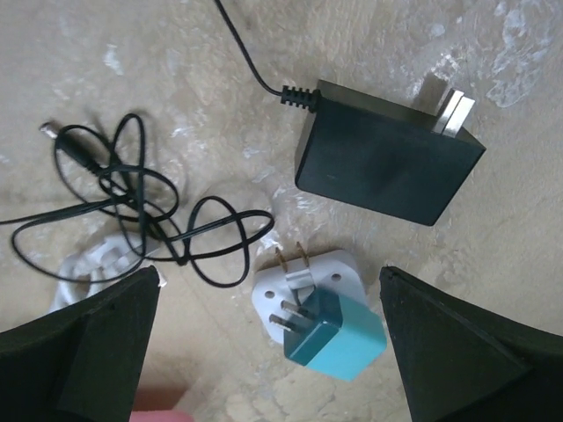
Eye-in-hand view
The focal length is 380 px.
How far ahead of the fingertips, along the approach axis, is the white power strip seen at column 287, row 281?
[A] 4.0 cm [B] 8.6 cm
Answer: [A] 4.0 cm
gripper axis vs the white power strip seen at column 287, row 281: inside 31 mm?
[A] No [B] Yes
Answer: [A] No
